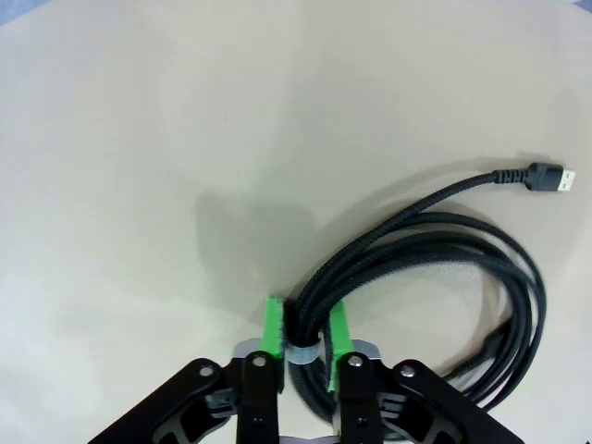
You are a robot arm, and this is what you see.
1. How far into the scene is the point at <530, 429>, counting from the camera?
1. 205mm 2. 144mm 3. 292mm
1
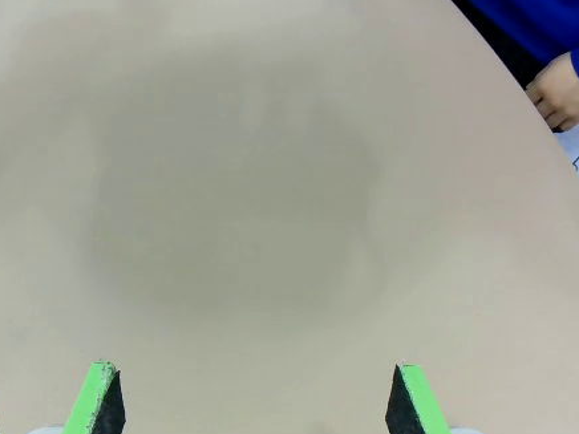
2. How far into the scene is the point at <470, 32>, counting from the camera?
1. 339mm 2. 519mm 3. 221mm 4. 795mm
2
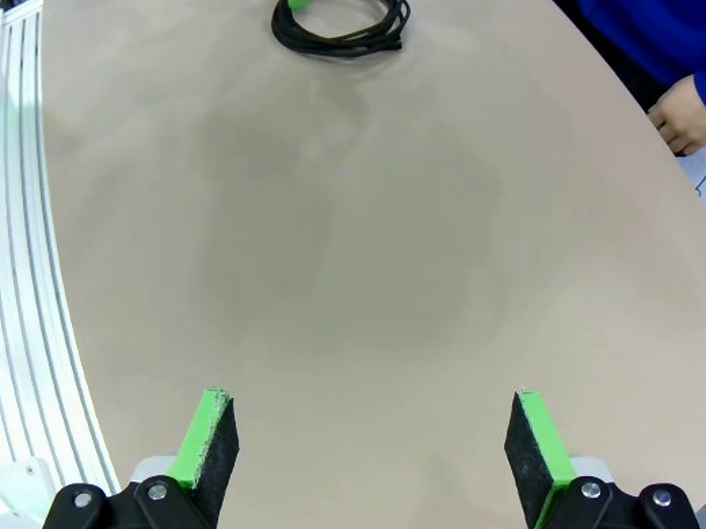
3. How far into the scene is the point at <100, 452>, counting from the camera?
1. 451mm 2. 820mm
1
